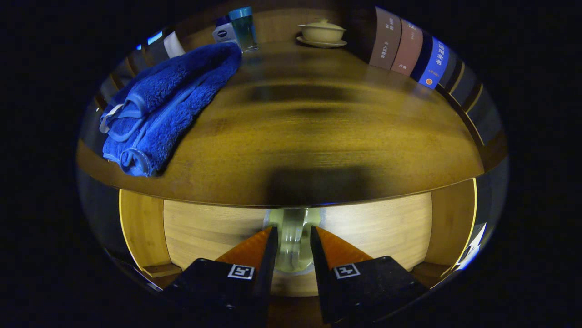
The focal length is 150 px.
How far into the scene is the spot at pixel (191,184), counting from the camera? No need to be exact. It's about 8 centimeters away.
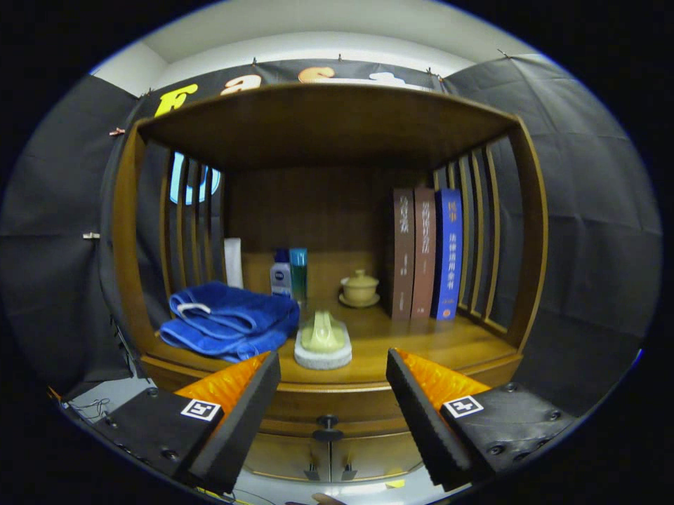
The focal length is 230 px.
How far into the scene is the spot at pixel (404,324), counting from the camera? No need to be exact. It's about 38 centimeters away.
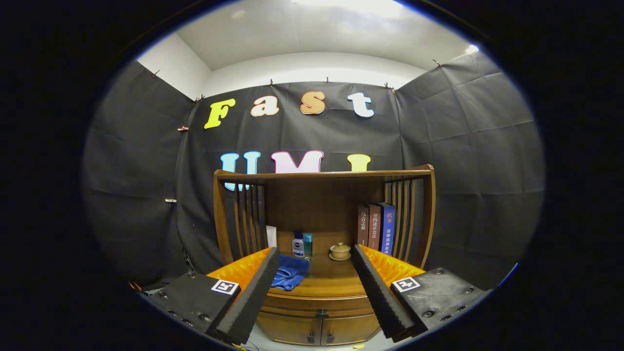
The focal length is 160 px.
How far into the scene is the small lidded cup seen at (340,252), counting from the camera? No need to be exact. It's about 57 centimeters away.
